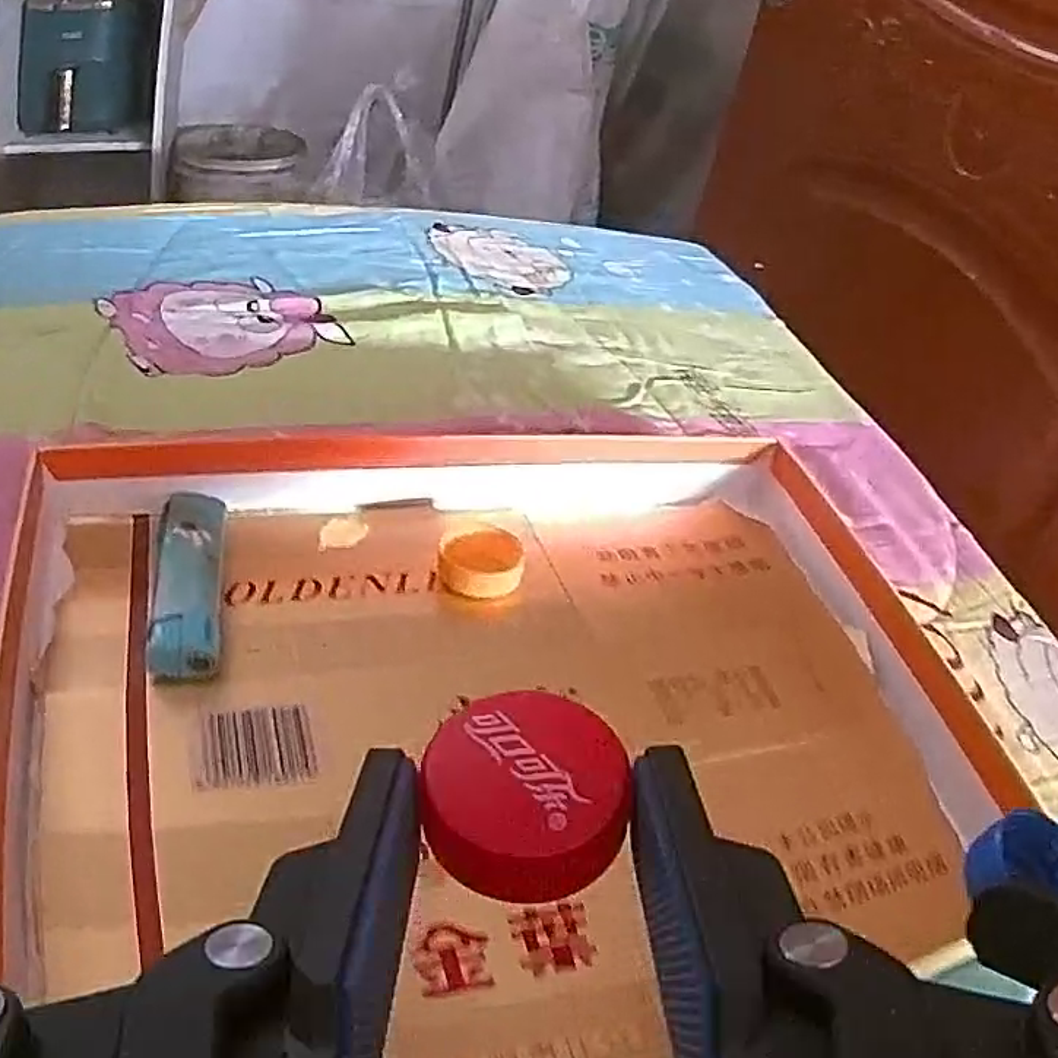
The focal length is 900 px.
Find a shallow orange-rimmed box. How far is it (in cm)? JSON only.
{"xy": [12, 632], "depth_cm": 22.8}
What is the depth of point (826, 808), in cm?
27.0
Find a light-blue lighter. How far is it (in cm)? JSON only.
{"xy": [186, 602], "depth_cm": 26.2}
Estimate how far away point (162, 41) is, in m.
1.301
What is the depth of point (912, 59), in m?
0.721
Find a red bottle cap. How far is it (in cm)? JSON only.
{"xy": [525, 795], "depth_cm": 11.8}
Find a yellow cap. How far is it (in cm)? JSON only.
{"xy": [482, 570], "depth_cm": 30.7}
